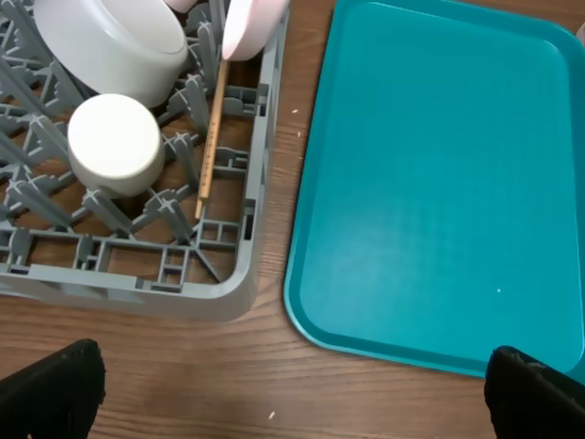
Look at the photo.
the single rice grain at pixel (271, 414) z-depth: 32.5 centimetres.
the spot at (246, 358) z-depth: 33.8 centimetres.
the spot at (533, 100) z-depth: 44.9 centimetres.
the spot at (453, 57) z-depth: 45.7 centimetres.
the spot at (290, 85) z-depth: 42.6 centimetres.
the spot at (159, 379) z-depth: 32.6 centimetres.
